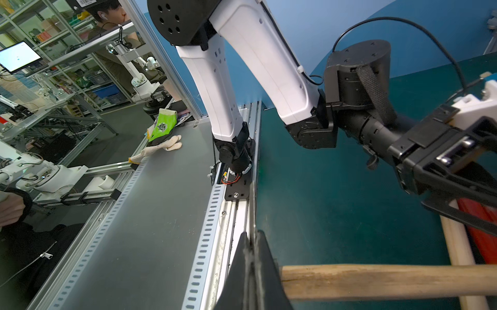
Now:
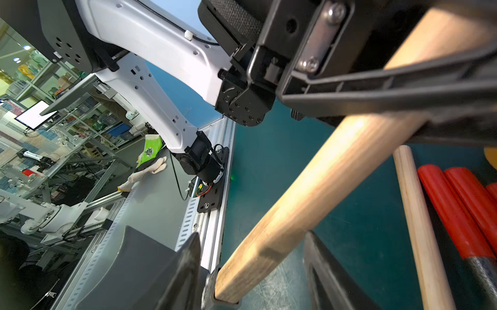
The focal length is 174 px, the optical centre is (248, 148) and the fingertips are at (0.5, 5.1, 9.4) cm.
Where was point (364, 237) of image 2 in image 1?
[404, 251]
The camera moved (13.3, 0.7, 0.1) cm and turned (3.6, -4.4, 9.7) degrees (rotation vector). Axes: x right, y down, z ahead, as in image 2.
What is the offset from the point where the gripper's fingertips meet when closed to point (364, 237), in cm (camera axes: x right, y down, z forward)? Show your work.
Match in image 1: (404, 251)
Lens distortion: small
Without the rotation = (404, 251) rotated by (-3.6, 4.4, -9.7) degrees = (455, 243)
Disparity in x = 455 − 364 = 91 px
Pixels from centre = 455 − 248 = 207 px
Depth = (focal length × move right − pixels from centre × move ahead) ÷ disparity = (174 × 13.3 − 207 × 0.1) ÷ 91 = (2314.2 − 20.7) ÷ 91 = 2293.5 ÷ 91 = 25.2 cm
Right of the camera ≈ 16.9 cm
Down from the camera ≈ 12.0 cm
From the fingertips = (right, down, depth) − fingertips = (16.9, 12.0, 25.2) − (0.5, 5.1, 9.4) = (16.4, 6.9, 15.8) cm
If I closed now, would that point be between the fingertips? no
